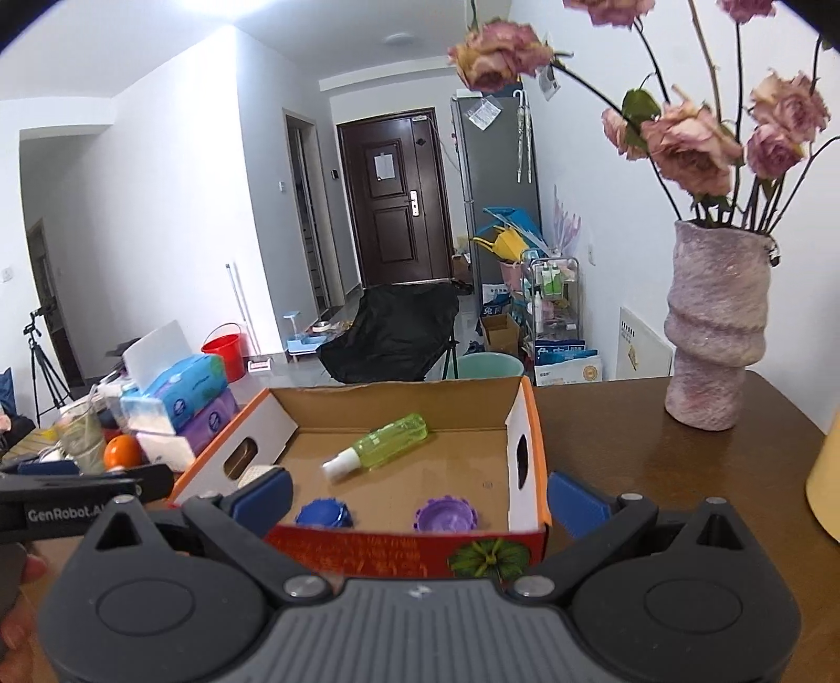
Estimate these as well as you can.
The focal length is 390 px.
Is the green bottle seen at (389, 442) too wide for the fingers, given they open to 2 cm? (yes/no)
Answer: Yes.
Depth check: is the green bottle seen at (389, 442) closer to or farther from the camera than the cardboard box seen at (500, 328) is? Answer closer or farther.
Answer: Closer.
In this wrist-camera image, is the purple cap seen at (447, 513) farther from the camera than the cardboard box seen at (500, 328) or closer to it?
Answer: Closer.
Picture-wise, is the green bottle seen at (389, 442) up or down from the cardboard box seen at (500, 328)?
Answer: Down.
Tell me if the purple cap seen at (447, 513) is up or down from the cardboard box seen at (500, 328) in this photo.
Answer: Down.
